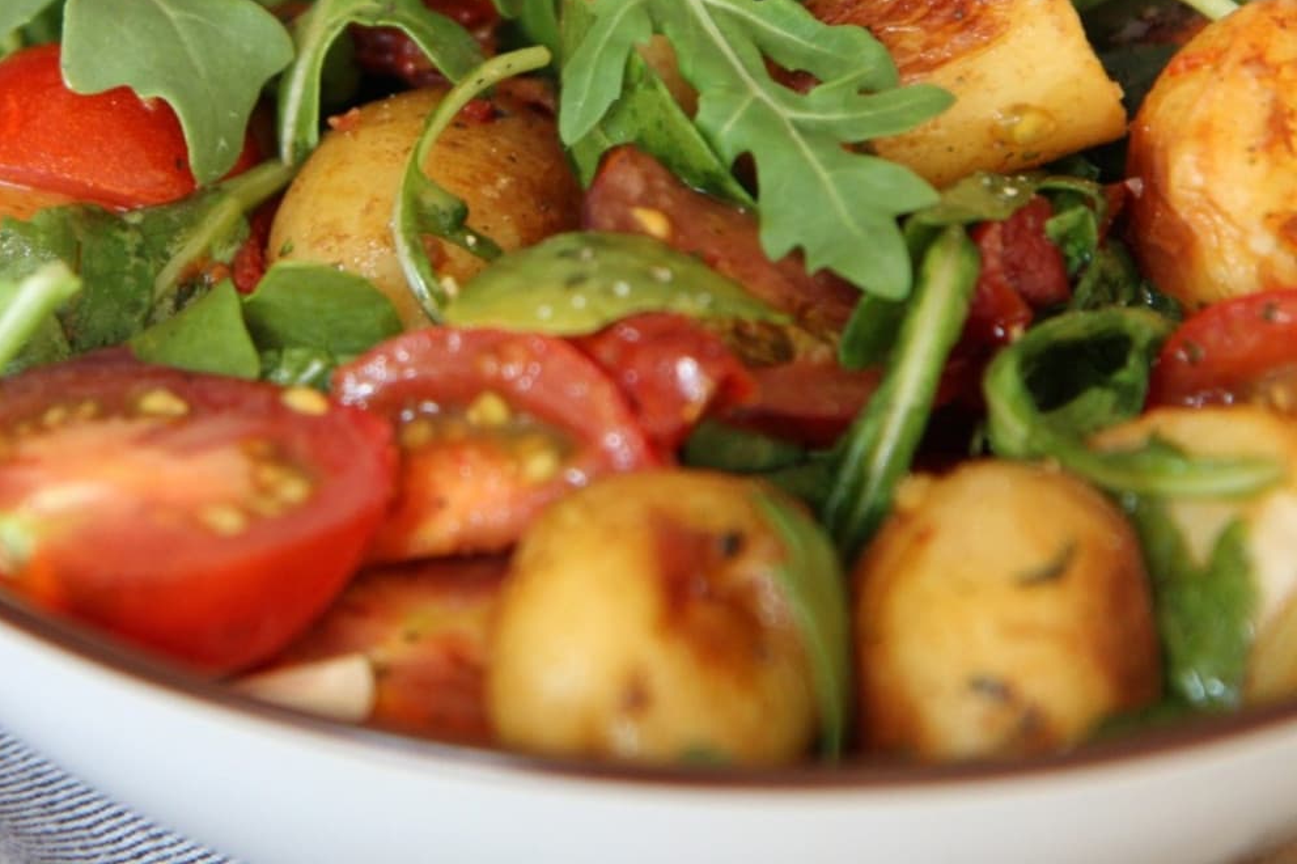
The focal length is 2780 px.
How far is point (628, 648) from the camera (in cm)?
23.1
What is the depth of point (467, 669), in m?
0.247
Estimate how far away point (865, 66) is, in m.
0.286
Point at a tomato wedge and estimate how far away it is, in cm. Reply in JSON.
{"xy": [156, 499], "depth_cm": 24.9}
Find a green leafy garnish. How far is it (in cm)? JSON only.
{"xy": [746, 89], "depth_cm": 28.7}
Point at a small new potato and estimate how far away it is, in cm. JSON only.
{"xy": [655, 629], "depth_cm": 23.2}
